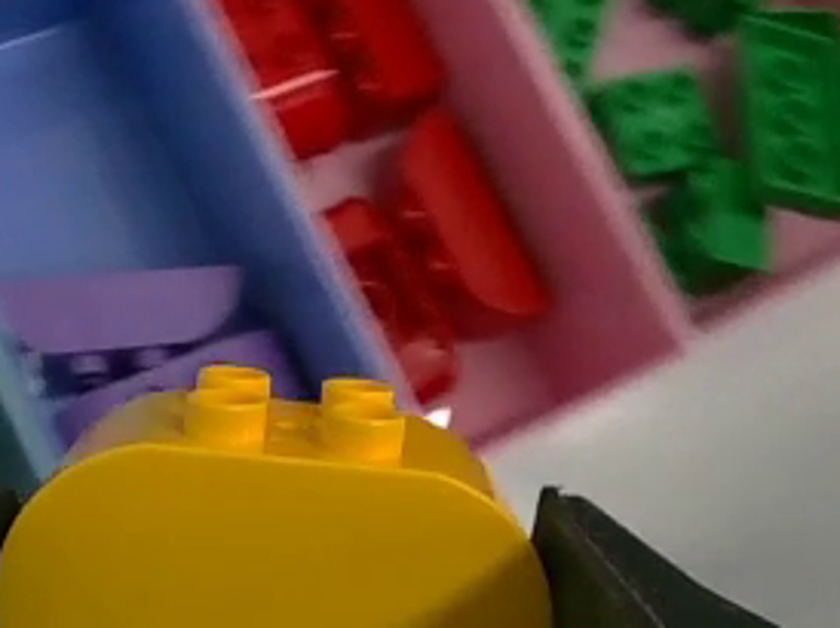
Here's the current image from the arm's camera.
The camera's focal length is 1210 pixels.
If you slide a sheet of paper down over the printed photo from its top edge, which of the green brick located at (651, 114) or the red plastic brick located at (455, 222) gets hidden first?
the green brick
If you removed whichever of the red plastic brick located at (455, 222) or the green brick located at (651, 114) is further left in the image, which would remain?
the green brick
Does a push to the right in the image carry the red plastic brick located at (455, 222) away from or toward the green brick located at (651, 114)?
toward
